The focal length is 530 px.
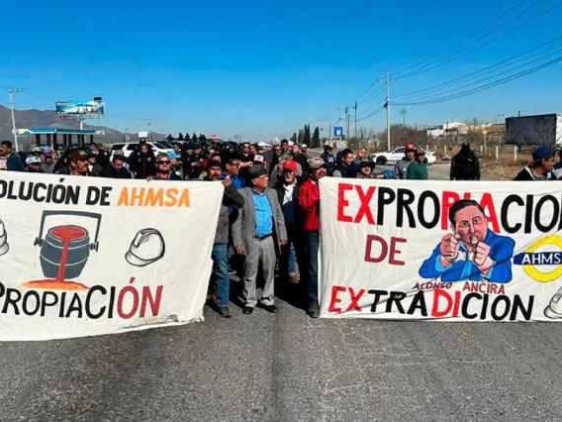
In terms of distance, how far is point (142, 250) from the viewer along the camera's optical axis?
5.39 metres

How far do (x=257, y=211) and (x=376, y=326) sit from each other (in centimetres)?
176

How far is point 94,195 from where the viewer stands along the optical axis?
17.5 ft

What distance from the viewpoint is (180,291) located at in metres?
5.46

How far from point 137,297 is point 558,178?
5.60m

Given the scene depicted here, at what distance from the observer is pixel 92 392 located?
3.98 metres

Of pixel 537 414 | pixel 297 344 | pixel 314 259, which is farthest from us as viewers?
pixel 314 259

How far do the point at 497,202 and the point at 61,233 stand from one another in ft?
14.8

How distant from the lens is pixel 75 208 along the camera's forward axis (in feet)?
17.3

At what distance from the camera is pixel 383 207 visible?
5.69 metres

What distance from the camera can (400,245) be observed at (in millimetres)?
5666

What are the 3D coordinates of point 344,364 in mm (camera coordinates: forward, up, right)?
(4487, -1296, 541)

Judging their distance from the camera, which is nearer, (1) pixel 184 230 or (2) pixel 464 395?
(2) pixel 464 395

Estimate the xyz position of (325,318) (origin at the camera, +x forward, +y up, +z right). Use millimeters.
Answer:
(5706, -1157, 475)

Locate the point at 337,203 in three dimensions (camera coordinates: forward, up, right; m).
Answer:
(5.70, 0.08, 0.61)

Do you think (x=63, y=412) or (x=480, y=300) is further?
(x=480, y=300)

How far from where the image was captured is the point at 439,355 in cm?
468

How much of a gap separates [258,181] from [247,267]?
968mm

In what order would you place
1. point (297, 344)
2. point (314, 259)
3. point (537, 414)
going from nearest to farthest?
point (537, 414)
point (297, 344)
point (314, 259)

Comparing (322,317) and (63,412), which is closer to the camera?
(63,412)

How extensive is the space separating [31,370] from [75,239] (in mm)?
1364

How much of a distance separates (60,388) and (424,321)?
356 centimetres

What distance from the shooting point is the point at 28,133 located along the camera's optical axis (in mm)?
61618
